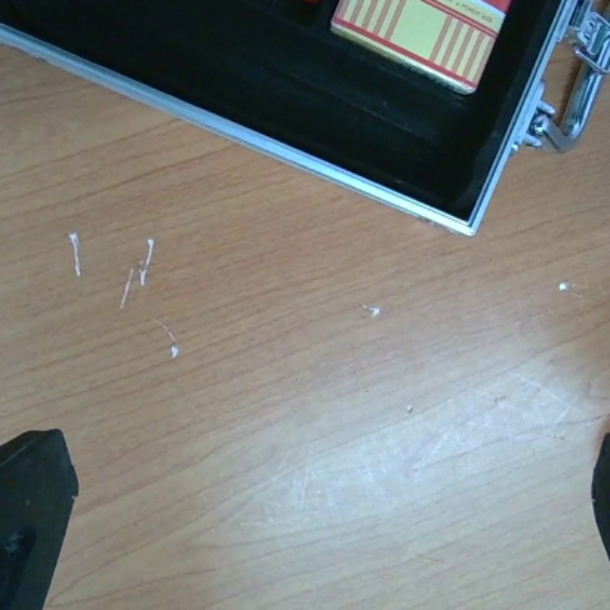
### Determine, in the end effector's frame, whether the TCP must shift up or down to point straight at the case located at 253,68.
up

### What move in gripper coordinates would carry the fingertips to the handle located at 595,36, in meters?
right: 0.115 meters; up: 0.054 meters; forward: 0.198 meters

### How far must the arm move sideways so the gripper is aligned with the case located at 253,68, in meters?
left: 0.034 meters

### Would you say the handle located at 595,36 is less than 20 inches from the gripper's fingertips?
yes

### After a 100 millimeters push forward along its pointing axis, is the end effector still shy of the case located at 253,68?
yes

